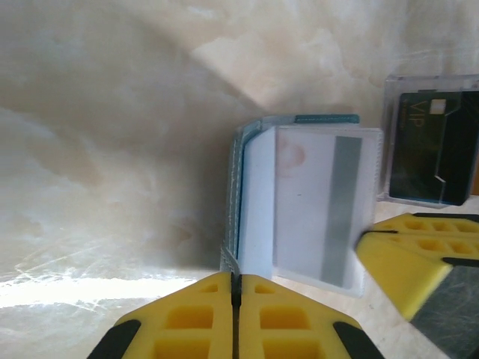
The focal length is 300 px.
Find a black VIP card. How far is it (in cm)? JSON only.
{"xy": [436, 136], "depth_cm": 22.6}
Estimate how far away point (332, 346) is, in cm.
5.4
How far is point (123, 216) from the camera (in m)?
0.135
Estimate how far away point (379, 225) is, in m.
0.160
